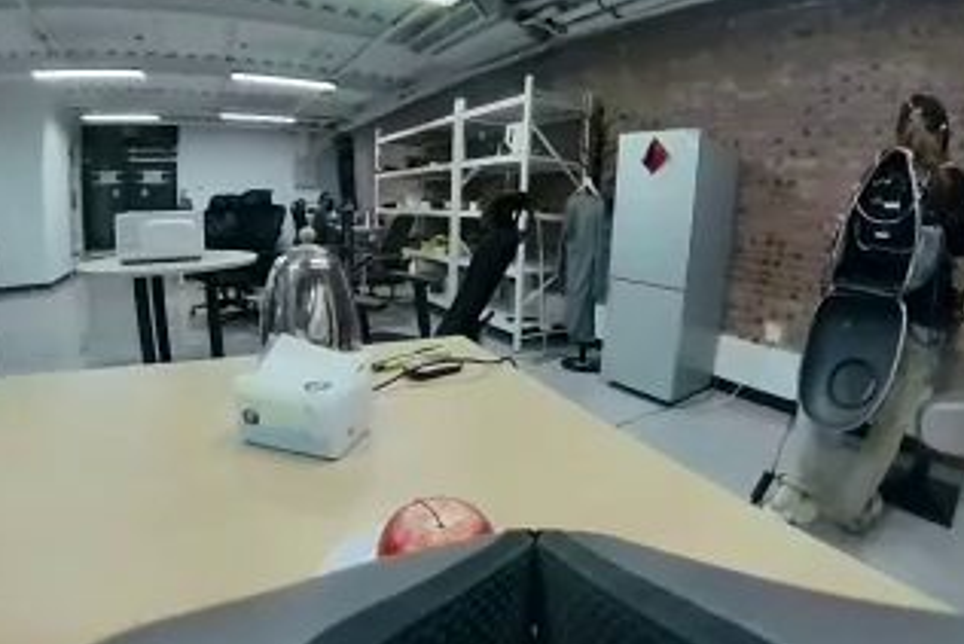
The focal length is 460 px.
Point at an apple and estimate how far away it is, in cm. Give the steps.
Pixel: (431, 526)
Endpoints: (382, 530), (482, 515)
Size in pixels = sqrt((482 - 382)^2 + (530 - 515)^2) = 101 px
Actual size: about 6.4 cm
Depth = focal length * actual size / size in pixels = 460 * 6.4 / 101 = 29.1 cm
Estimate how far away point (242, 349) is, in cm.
305.2
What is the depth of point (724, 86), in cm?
261.2
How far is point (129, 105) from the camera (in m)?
4.141
